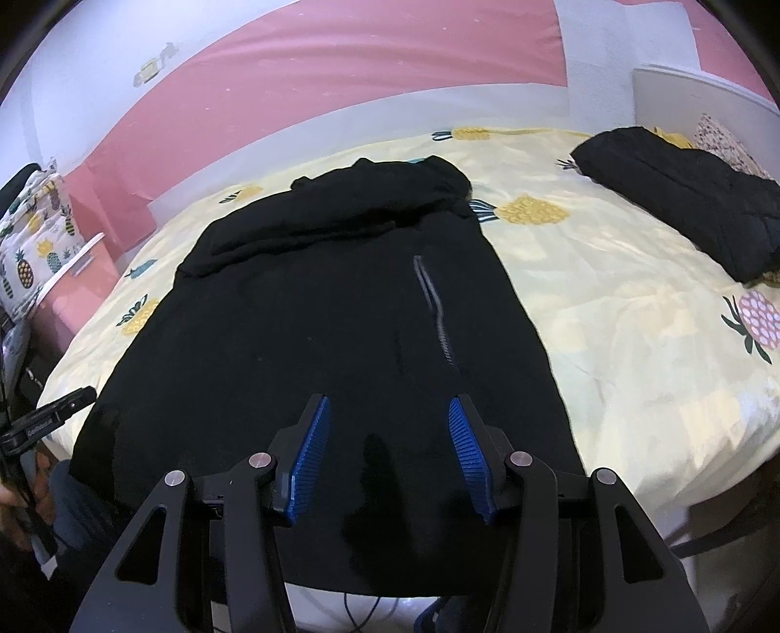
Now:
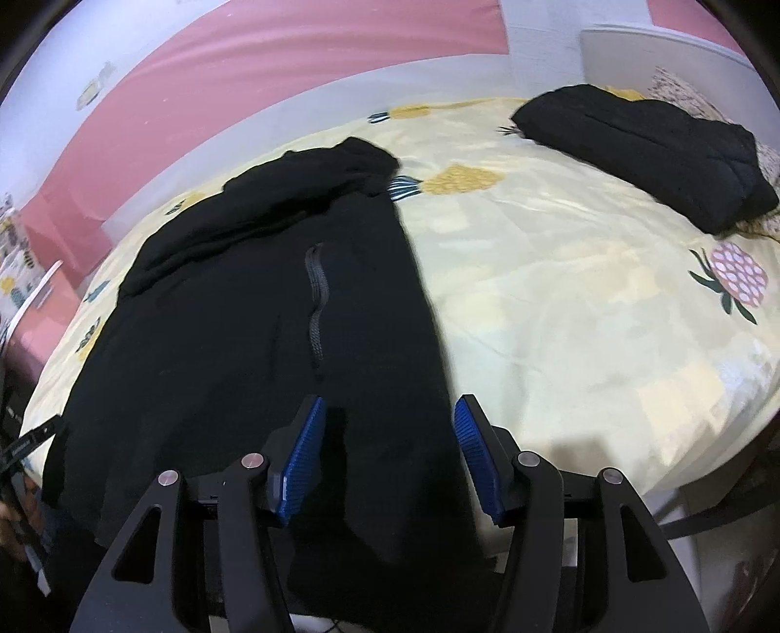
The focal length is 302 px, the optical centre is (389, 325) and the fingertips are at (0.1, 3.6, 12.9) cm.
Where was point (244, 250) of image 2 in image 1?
[329, 250]
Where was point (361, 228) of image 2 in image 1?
[461, 248]
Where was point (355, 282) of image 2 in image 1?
[468, 297]
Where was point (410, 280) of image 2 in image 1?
[513, 302]
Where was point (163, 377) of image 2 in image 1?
[259, 365]
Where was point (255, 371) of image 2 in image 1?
[379, 369]
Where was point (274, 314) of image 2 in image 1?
[389, 317]
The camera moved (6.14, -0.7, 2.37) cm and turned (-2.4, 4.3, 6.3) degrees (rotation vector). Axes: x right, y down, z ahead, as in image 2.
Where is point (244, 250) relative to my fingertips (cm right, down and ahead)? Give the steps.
Match in image 1: (329, 250)
Lens distortion: too large to triangulate
Estimated depth ≈ 29.9 cm
Right of the camera ≈ -16.1 cm
Down from the camera ≈ -8.4 cm
Offset = (right, down, depth) − fingertips = (-16.1, -8.4, 29.9) − (0.1, 3.6, 12.9) = (-16.2, -12.0, 17.0) cm
Would the fingertips close on that exact spot? no
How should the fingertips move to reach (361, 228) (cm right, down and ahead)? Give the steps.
Match in image 1: (461, 248)
Lens distortion: small
Without the rotation = (461, 248) rotated by (2.4, -4.3, -6.3) degrees = (429, 229)
Disparity in x = 429 − 361 = 68 px
Pixels from centre = 429 − 389 = 40 px
Depth = (focal length × move right − pixels from centre × move ahead) / disparity = (302 × 6.14 − 40 × 2.37) / 68 = (1854.28 − 94.8) / 68 = 1759.48 / 68 = 25.9 cm
Right of the camera ≈ -2.5 cm
Down from the camera ≈ -8.7 cm
Offset = (right, down, depth) − fingertips = (-2.5, -8.7, 25.9) − (0.1, 3.6, 12.9) = (-2.6, -12.3, 13.0) cm
Would the fingertips close on that exact spot? no
